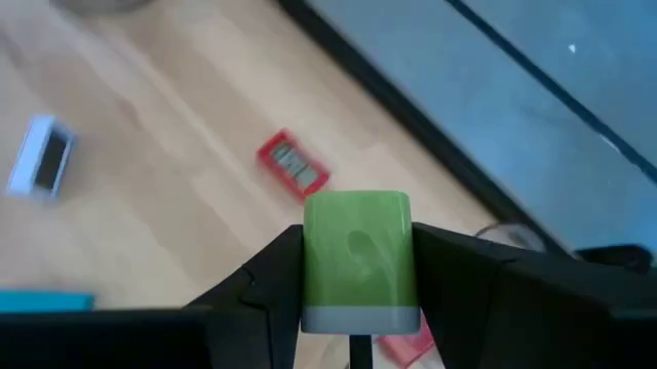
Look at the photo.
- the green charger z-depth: 9.0 centimetres.
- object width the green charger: 3.0 centimetres.
